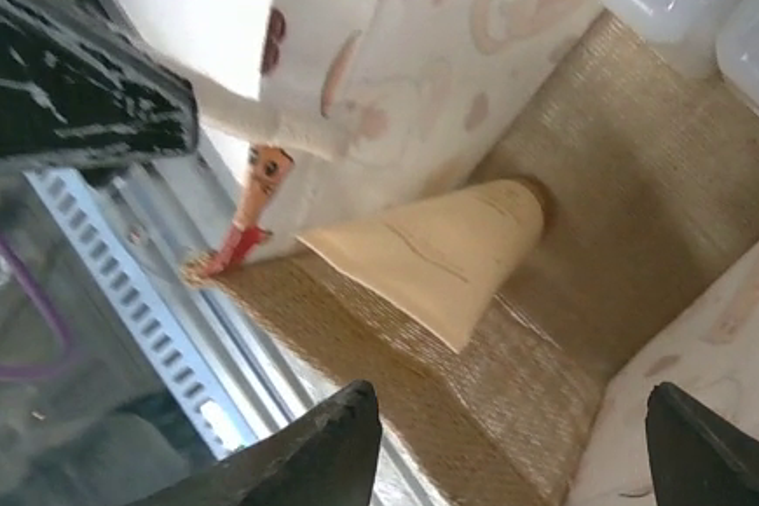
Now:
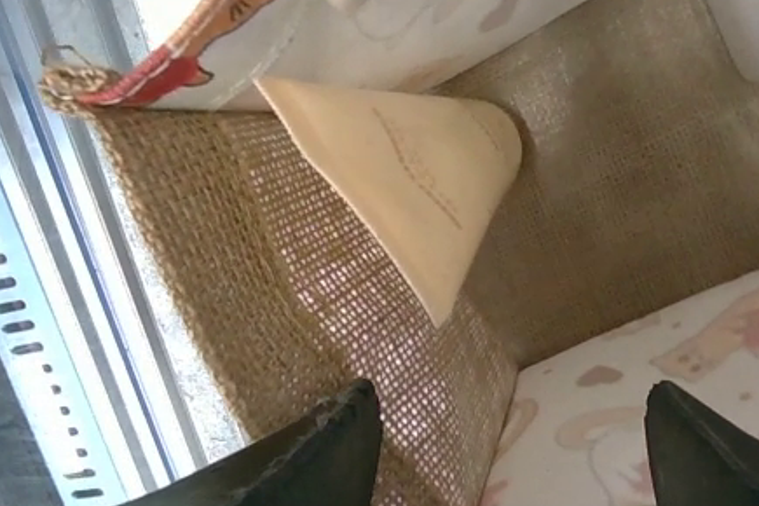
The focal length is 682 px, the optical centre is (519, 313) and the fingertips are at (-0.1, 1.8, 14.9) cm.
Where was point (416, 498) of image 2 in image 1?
[508, 475]
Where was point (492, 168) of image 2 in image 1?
[500, 230]
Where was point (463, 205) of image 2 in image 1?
[469, 264]
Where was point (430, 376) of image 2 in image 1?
[494, 394]
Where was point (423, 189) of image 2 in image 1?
[434, 263]
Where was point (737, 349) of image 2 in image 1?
[758, 302]
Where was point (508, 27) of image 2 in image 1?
[491, 118]
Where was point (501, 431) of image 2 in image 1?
[589, 429]
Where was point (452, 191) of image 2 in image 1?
[459, 257]
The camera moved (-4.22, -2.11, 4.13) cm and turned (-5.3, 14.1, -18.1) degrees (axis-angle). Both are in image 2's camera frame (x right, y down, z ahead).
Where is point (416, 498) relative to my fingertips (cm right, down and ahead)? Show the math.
Match in image 1: (508, 475)
Lens distortion: small
Corrected for the turn = (508, 475) rotated by (5.3, -14.1, 18.1) degrees = (298, 377)
Shift in y = 377 - 498 = -121 px
Pixels from centre = 377 - 313 = 64 px
Depth = (focal length * move down - pixels from centre * move ahead) / shift = (682 * (-2.11) - 64 * 4.13) / (-121) = (-1439.02 - 264.32) / (-121) = -1703.34 / (-121) = 14.1 cm
Right of the camera = (x - centre x) * depth / focal length = (416 - 519) * 14.1 / 682 = -2.1 cm
Down from the camera = (y - centre y) * depth / focal length = (498 - 313) * 14.1 / 682 = 3.8 cm
Offset = (right, down, depth) - fingertips = (-2.1, 3.8, 14.1) - (-0.1, 1.8, 14.9) = (-2.0, 2.0, -0.8) cm
If I closed now, would that point be between the fingertips? yes
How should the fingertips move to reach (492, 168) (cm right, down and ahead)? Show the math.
Match in image 1: (500, 230)
Lens distortion: small
Corrected for the turn = (500, 230) rotated by (5.3, -14.1, 18.1) degrees = (367, 133)
Shift in x = 367 - 492 = -125 px
Pixels from centre = 367 - 519 = -152 px
Depth = (focal length * move right - pixels from centre * move ahead) / shift = (682 * (-4.22) - (-152) * 4.13) / (-125) = (-2878.04 - (-627.76)) / (-125) = -2250.28 / (-125) = 18.0 cm
Right of the camera = (x - centre x) * depth / focal length = (492 - 519) * 18.0 / 682 = -0.7 cm
Down from the camera = (y - centre y) * depth / focal length = (168 - 313) * 18.0 / 682 = -3.8 cm
Offset = (right, down, depth) - fingertips = (-0.7, -3.8, 18.0) - (-0.1, 1.8, 14.9) = (-0.6, -5.6, 3.1) cm
If I closed now, would that point be between the fingertips? no
